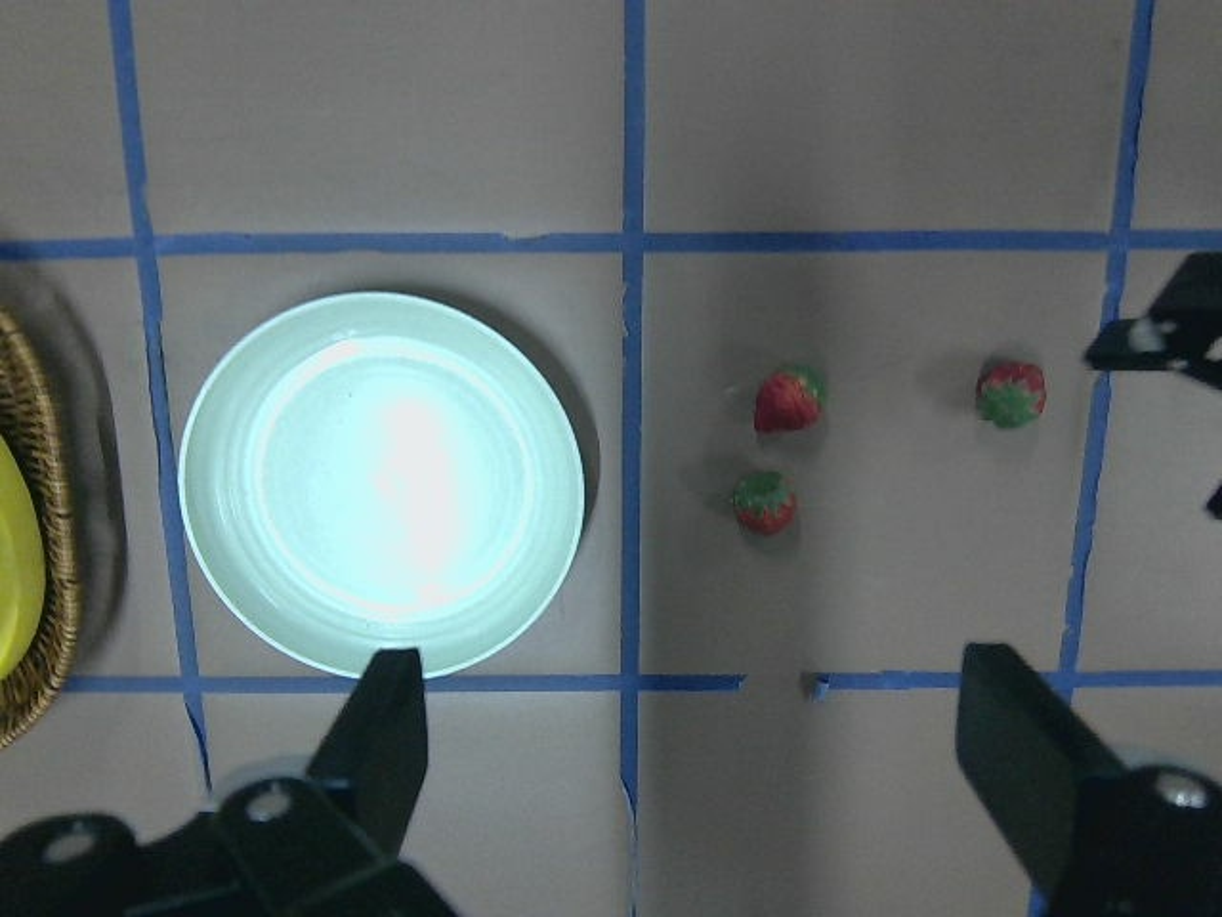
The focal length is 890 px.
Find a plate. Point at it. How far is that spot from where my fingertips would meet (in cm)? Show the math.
Where the fingertips would meet: at (690, 671), depth: about 15.9 cm
Plate: at (379, 463), depth: about 45.2 cm
Ahead = object depth - fingertip depth = 45.2 - 15.9 = 29.3 cm
Right of the fingertips: about -13.6 cm
Down from the fingertips: about -3.4 cm
Distance = sqrt(ahead^2 + right^2 + down^2) = sqrt(29.3^2 + (-13.6)^2 + (-3.4)^2) = 32.5 cm
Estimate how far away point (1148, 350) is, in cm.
32.6
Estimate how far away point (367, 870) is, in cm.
8.1
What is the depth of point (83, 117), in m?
0.421
